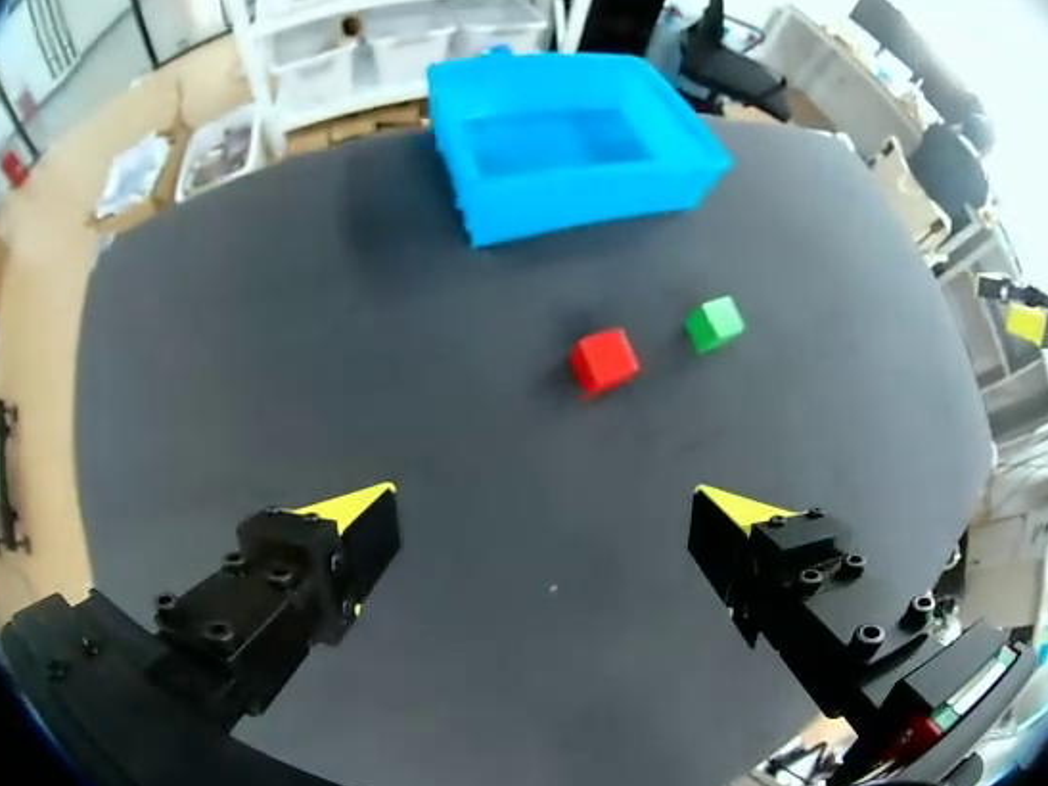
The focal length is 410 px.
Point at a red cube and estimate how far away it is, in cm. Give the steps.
Position in the image: (602, 359)
Edges: (592, 334), (613, 387)
Apparent size = √((613 - 592)² + (387 - 334)²) = 57 px
Actual size ≈ 3.6 cm
Depth = focal length · actual size / apparent size = 410 · 3.6 / 57 = 25.9 cm
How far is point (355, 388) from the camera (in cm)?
24.1
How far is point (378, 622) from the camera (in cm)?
18.6
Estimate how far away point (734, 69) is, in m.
1.116
